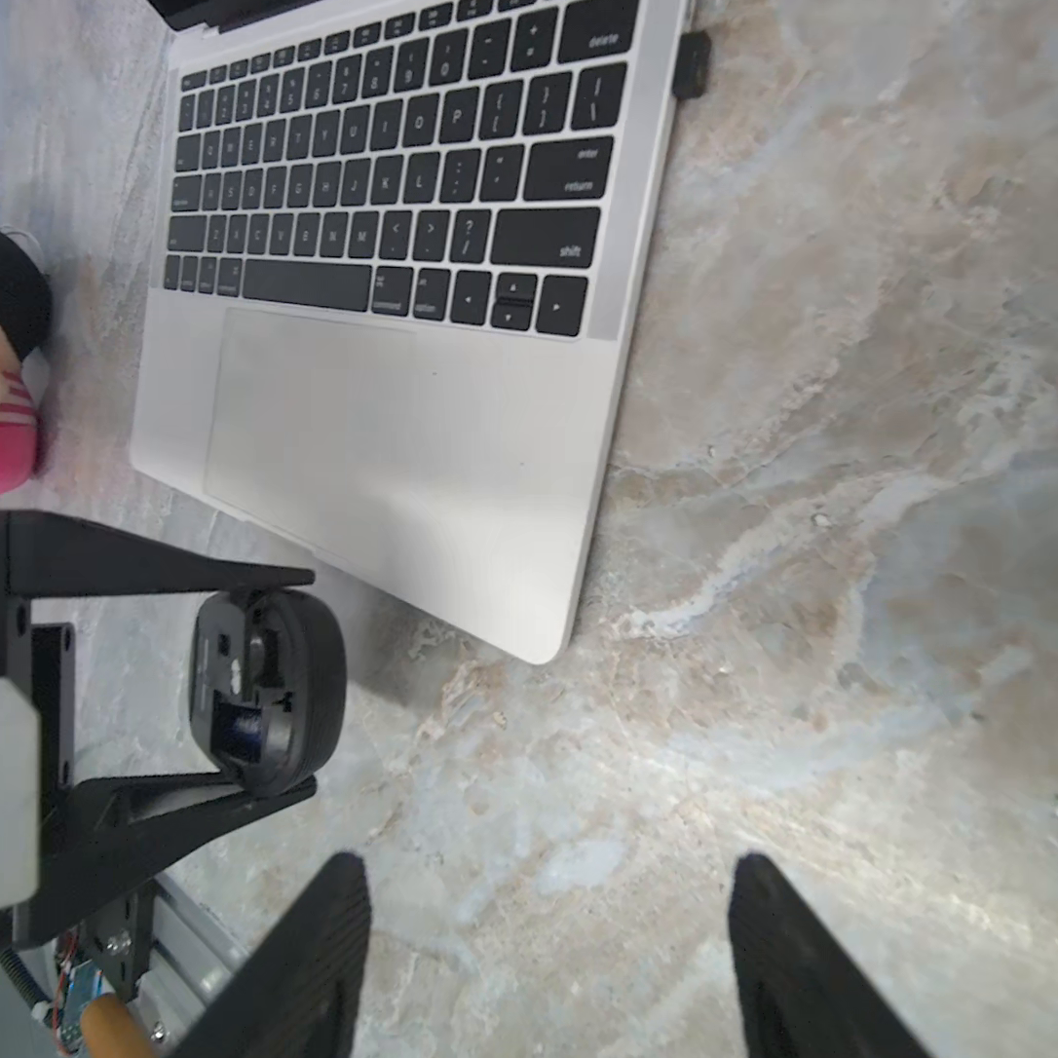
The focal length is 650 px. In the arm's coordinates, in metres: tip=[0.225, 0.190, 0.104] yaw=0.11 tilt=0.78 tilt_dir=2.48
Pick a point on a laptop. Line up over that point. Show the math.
Laptop: pixel (417, 117)
Spot straight below the gripper: (772, 739)
Error right in the image: about -0.124 m
Error up in the image: about 0.196 m
Image right, in the arm's axes = (cos(yaw), sin(yaw)) = (cos(0.11), sin(0.11)) = (0.994, 0.110)
Image up, in the arm's axes = (-sin(yaw), cos(yaw)) = (-0.110, 0.994)
Move = error right * image right + error up * image up = -0.124 * (0.994, 0.110) + 0.196 * (-0.110, 0.994) = (-0.145, 0.181) m
New position = tip + move = (0.225, 0.190) + (-0.145, 0.181) = (0.080, 0.371) m
Distance to move = sqrt((-0.145)^2 + 0.181^2) = 0.232 m
Lined up already (within 0.02 m)? 0.232 >= 0.02, so no
